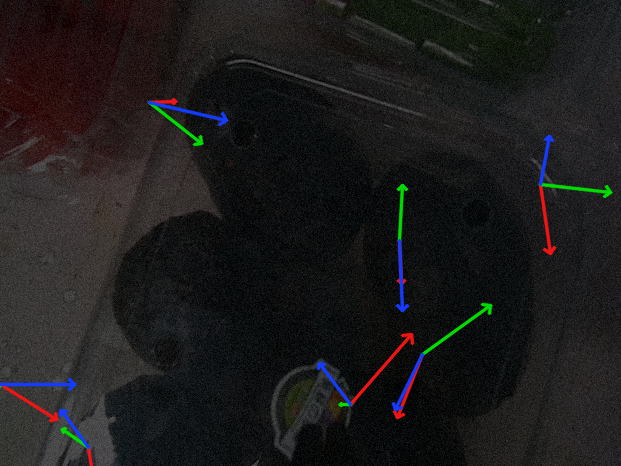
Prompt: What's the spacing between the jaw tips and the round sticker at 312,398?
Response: 3.0 cm

